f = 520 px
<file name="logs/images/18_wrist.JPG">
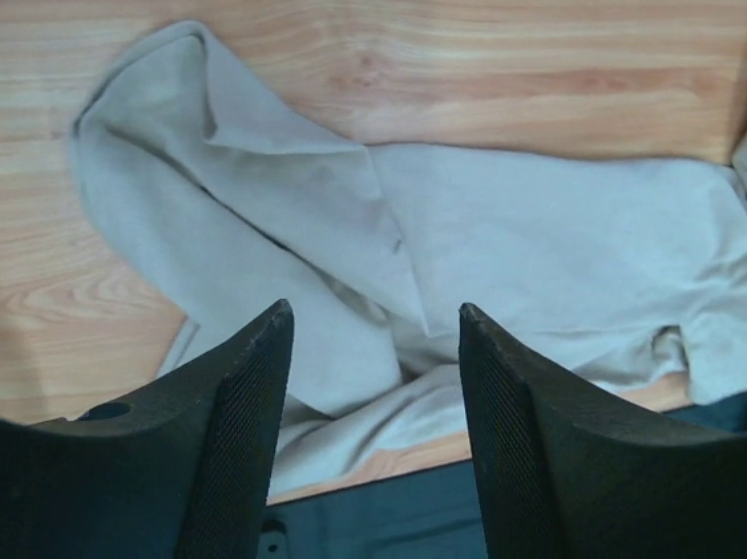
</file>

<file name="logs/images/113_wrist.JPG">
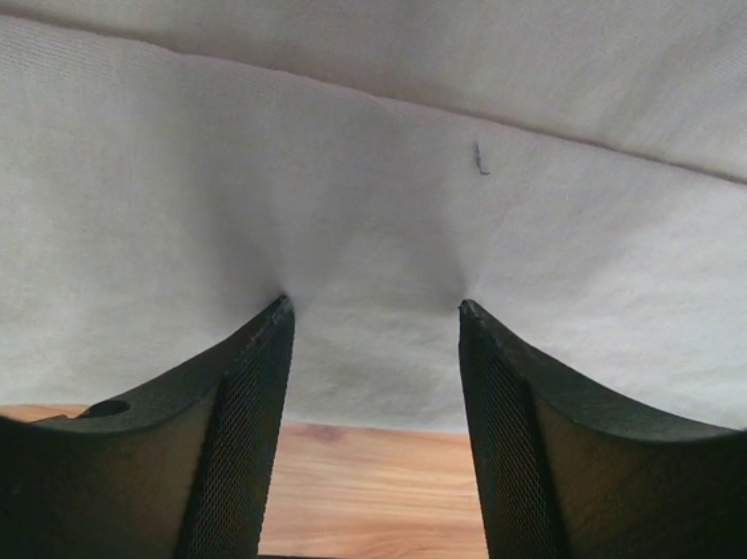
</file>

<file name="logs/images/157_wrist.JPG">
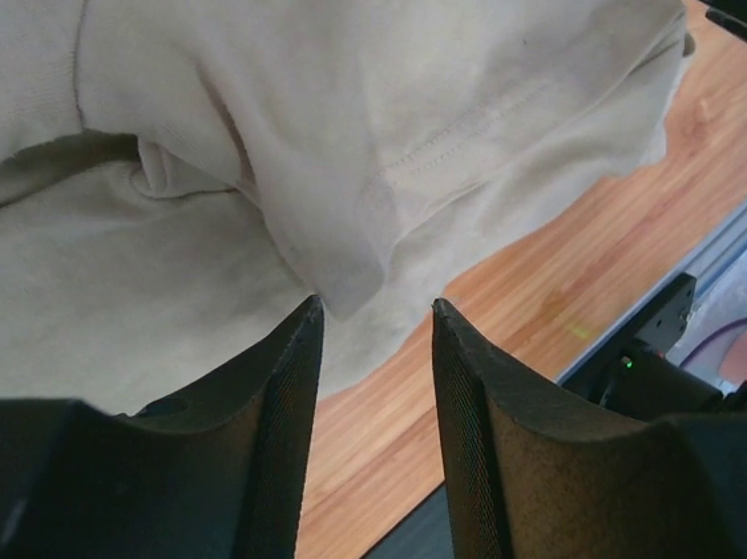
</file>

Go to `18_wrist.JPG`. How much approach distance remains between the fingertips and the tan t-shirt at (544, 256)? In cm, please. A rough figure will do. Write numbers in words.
thirteen centimetres
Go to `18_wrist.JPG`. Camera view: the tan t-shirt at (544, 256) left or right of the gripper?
right
